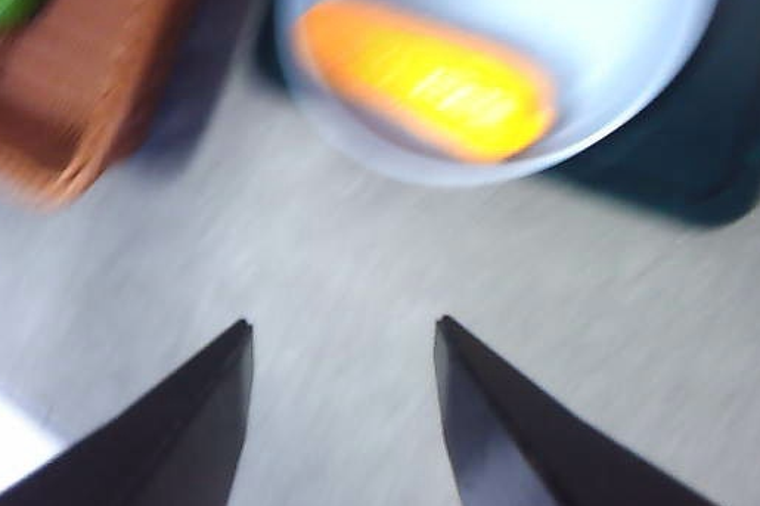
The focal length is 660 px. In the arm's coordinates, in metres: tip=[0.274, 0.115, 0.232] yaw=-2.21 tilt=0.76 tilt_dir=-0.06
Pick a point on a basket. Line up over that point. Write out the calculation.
Basket: pixel (81, 34)
Spot straight below the gripper: (551, 345)
Error right in the picture ≈ -0.290 m
Error up in the picture ≈ 0.202 m
Picture right, in the arm's axes = (cos(yaw), sin(yaw)) = (cos(-2.21), sin(-2.21)) = (-0.597, -0.803)
Picture up, in the arm's axes = (-sin(yaw), cos(yaw)) = (0.803, -0.597)
Move = error right × picture right + error up × picture up = -0.290 × (-0.597, -0.803) + 0.202 × (0.803, -0.597) = (0.335, 0.112) m
New position = tip + move = (0.274, 0.115) + (0.335, 0.112) = (0.609, 0.227) m
Distance to move = √(0.335² + 0.112²) = 0.353 m
Lined up before the move (within 0.02 m)? 0.353 ≥ 0.02, so no
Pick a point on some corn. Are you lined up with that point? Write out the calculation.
Corn: pixel (427, 96)
Spot straight below the gripper: (551, 345)
Error right in the picture ≈ -0.036 m
Error up in the picture ≈ 0.108 m
Picture right, in the arm's axes = (cos(yaw), sin(yaw)) = (cos(-2.21), sin(-2.21)) = (-0.597, -0.803)
Picture up, in the arm's axes = (-sin(yaw), cos(yaw)) = (0.803, -0.597)
Move = error right × picture right + error up × picture up = -0.036 × (-0.597, -0.803) + 0.108 × (0.803, -0.597) = (0.108, -0.036) m
New position = tip + move = (0.274, 0.115) + (0.108, -0.036) = (0.382, 0.079) m
Distance to move = √(0.108² + (-0.036)²) = 0.114 m
Lined up (within 0.02 m)? 0.114 ≥ 0.02, so no
